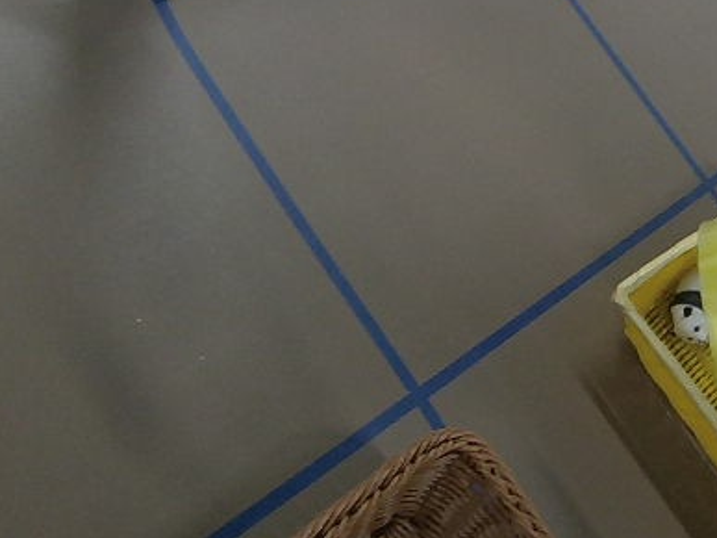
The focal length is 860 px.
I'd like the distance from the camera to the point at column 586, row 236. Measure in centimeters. 70.9 cm
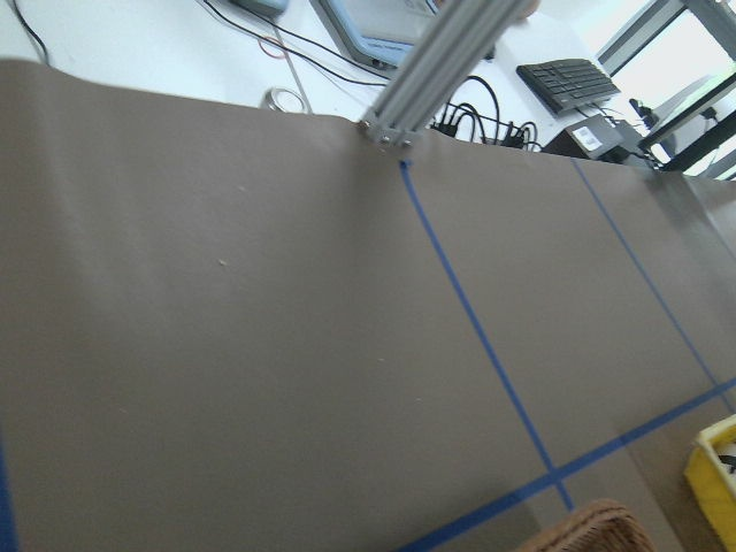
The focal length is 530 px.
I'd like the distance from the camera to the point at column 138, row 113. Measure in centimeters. 43.8 cm
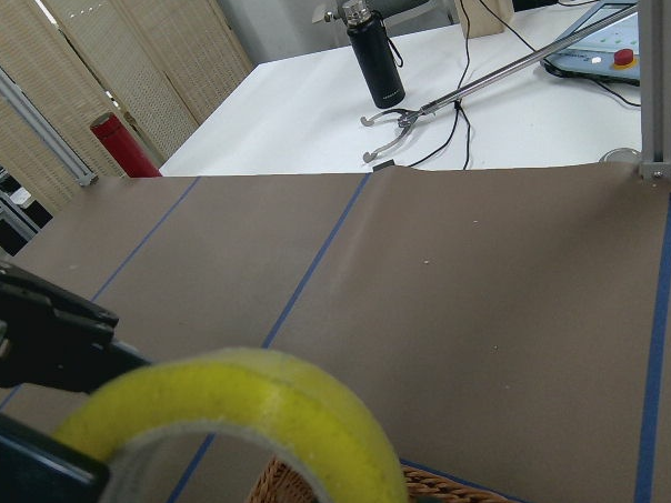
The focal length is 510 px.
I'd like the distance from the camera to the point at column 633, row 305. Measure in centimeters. 47.0 cm
